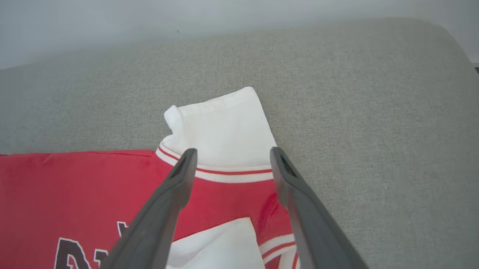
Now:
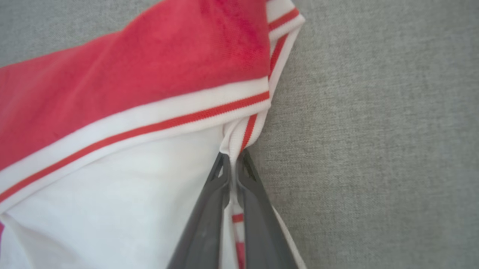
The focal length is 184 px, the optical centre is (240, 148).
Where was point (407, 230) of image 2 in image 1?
out of view
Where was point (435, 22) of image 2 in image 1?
[364, 220]
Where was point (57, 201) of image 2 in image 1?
out of view
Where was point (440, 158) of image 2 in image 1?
out of view
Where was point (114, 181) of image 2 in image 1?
out of view
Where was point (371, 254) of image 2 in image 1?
out of view
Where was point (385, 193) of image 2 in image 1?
out of view
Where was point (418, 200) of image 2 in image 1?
out of view
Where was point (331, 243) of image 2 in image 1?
out of view
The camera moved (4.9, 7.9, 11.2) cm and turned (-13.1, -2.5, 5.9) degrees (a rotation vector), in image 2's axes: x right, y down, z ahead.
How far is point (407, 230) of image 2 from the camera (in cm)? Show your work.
Match in image 1: out of view, so can't triangulate
Estimated depth: about 8.7 cm
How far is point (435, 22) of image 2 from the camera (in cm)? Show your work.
Match in image 1: (364, 220)
Lens distortion: too large to triangulate
Estimated depth: about 8.2 cm
